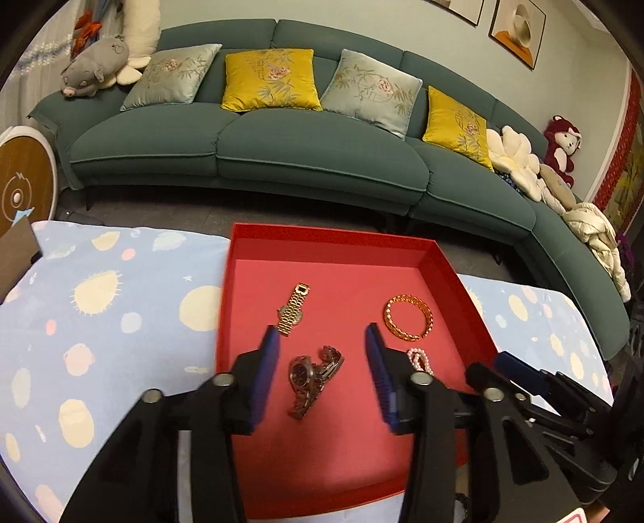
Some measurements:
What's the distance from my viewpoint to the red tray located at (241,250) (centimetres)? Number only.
25.0
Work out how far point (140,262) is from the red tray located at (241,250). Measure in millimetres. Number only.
122
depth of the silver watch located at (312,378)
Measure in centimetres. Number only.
17.7
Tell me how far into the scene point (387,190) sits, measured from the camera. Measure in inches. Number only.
30.0
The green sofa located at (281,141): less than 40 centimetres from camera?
no
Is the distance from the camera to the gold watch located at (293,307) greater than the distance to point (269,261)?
no
